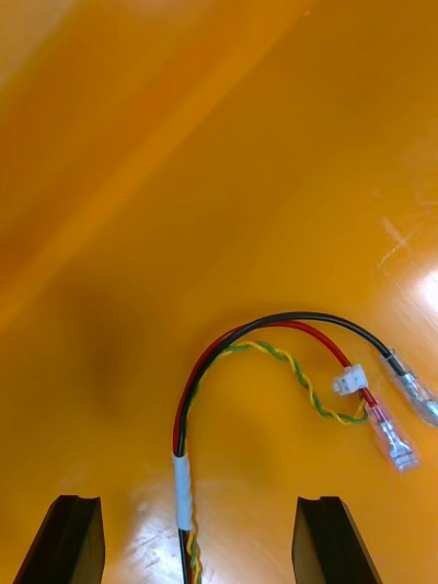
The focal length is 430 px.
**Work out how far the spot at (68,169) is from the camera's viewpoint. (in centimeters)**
From where the picture was taken, the spot at (68,169) is about 10.8 cm away.

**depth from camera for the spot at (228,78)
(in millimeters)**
The spot at (228,78) sits 103 mm from the camera.

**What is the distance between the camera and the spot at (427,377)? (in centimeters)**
The spot at (427,377) is at a depth of 11.6 cm.

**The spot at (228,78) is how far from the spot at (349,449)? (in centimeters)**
The distance of the spot at (349,449) from the spot at (228,78) is about 10.2 cm.

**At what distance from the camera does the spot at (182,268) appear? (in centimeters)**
The distance from the camera to the spot at (182,268) is 11.2 cm.

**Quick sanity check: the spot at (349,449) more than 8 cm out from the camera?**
Yes

